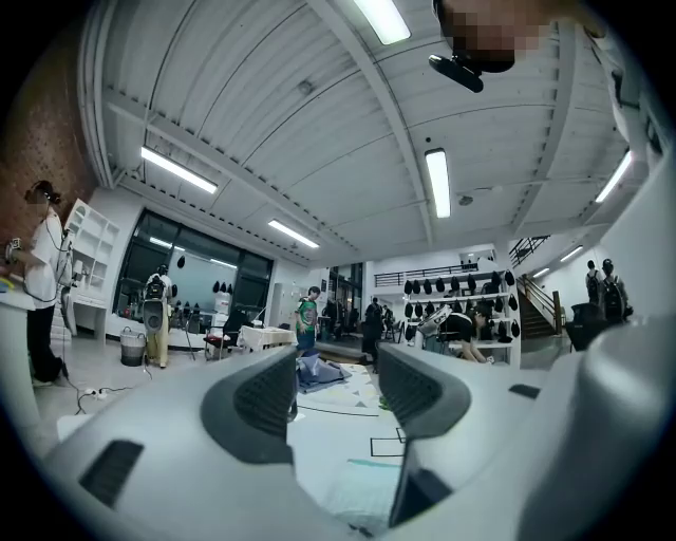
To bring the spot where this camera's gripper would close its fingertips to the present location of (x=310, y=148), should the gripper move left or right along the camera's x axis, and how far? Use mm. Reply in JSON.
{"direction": "left", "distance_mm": 340}

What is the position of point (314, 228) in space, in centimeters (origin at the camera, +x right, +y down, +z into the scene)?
(-46.7, -78.8, 297.5)

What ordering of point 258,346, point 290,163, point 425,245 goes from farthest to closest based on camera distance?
point 425,245, point 258,346, point 290,163

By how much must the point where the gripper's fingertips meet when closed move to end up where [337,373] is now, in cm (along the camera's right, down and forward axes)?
(-1.6, 61.3, 80.9)

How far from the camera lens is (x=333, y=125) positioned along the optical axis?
129.8 centimetres

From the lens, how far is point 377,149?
5.010ft

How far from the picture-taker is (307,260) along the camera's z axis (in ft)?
15.95

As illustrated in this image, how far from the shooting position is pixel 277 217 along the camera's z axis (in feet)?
9.75

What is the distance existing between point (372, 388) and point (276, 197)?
2616mm

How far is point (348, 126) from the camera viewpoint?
1.30 metres

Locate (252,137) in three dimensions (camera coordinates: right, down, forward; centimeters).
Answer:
(-98.8, -152.6, 139.5)

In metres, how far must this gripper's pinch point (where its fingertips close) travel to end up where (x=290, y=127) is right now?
2.04

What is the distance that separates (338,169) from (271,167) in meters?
0.90

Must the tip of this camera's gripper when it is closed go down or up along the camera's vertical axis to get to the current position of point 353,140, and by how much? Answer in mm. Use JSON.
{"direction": "up", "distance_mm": 1463}

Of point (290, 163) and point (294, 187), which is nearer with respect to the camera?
point (290, 163)

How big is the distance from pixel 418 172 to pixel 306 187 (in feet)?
5.05

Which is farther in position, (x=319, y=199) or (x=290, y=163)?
(x=319, y=199)

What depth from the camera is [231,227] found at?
3.31m

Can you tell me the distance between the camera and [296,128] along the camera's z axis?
133.2cm

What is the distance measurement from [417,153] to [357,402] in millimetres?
2313

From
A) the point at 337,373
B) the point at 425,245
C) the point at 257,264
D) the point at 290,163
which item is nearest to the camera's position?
the point at 337,373

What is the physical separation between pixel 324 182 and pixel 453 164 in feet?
5.62

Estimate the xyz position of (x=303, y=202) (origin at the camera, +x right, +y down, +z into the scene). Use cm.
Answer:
(-58.7, -113.6, 252.8)

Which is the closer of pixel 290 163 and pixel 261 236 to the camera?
pixel 290 163

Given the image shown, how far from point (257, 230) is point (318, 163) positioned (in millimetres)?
2483

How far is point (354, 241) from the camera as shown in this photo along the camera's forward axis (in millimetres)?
3747

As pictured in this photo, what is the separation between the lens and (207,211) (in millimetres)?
2770
